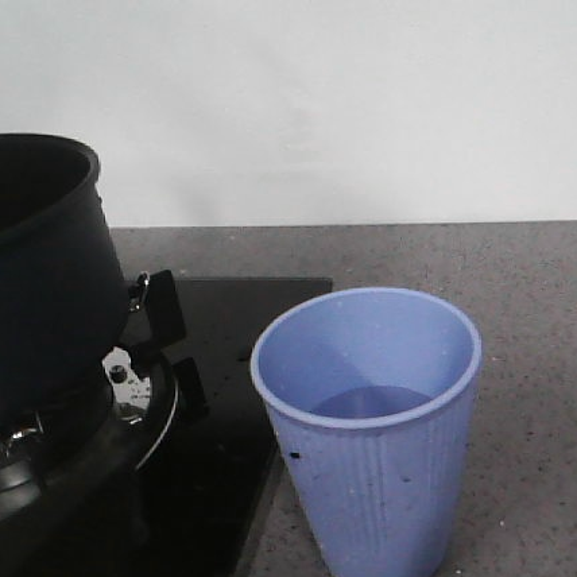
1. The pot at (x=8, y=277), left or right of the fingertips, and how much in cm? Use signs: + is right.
-13.7
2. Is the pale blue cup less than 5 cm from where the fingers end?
no
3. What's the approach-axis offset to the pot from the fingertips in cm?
14.6
